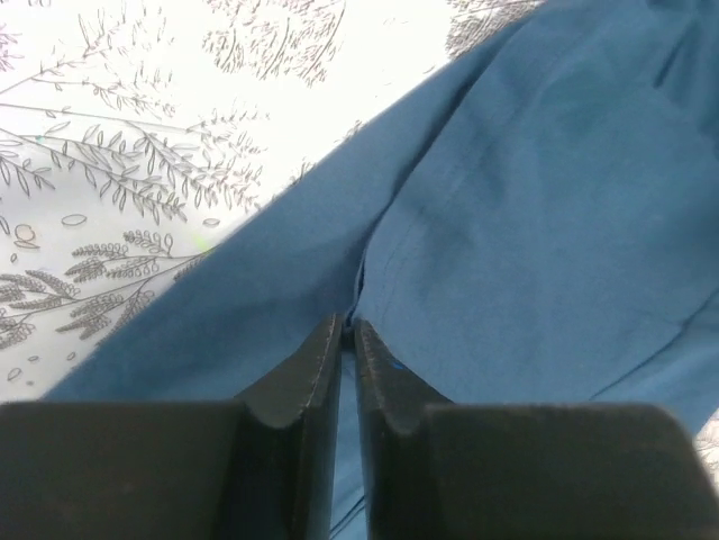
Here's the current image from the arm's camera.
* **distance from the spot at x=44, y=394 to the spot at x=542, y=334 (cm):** 21.0
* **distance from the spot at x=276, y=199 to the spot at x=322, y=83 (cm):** 4.8
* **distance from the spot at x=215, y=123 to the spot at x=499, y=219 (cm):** 12.0
